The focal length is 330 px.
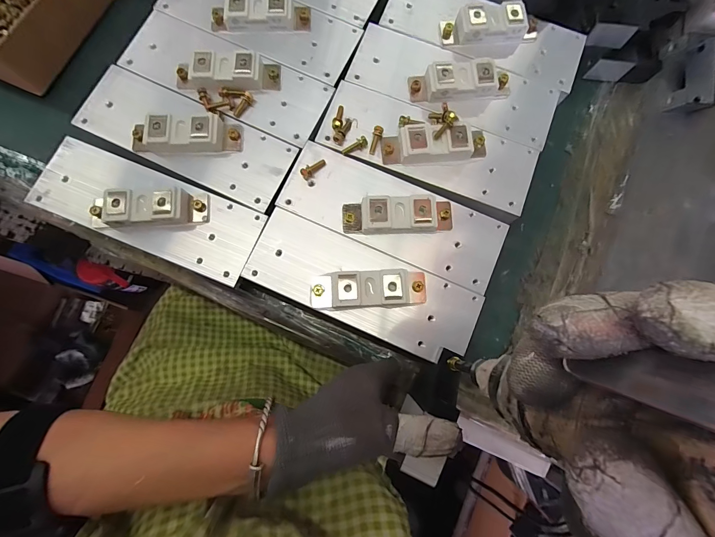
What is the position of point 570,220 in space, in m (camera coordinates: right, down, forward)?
(0.212, -0.048, 0.327)

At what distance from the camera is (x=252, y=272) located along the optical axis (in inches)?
10.46

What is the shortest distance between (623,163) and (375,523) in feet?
1.316

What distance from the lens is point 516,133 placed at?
0.972 feet

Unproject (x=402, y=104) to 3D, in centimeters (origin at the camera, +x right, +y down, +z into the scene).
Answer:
(4.0, -14.8, 29.7)

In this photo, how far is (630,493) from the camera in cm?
7.2

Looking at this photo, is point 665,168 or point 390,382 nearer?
point 390,382

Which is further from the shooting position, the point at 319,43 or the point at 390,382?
the point at 319,43

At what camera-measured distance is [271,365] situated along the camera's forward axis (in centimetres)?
40.7

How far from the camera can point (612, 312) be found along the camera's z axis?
0.088m

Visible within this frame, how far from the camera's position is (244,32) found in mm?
303

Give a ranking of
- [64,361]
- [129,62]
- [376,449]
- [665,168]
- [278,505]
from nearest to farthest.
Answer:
[376,449] < [278,505] < [129,62] < [665,168] < [64,361]

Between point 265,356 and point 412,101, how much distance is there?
0.330 m

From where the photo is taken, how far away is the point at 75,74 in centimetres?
35.5

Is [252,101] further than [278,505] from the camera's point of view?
Yes

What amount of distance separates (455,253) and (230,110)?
233mm

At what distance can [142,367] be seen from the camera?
16.42 inches

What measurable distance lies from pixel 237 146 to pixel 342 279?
151 millimetres

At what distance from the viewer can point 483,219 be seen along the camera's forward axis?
0.280m

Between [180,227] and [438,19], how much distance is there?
30.1 cm

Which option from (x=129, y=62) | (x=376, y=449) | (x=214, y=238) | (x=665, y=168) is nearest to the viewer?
(x=376, y=449)

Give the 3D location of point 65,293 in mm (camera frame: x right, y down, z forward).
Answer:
(-605, 51, 682)

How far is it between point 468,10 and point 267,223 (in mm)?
259
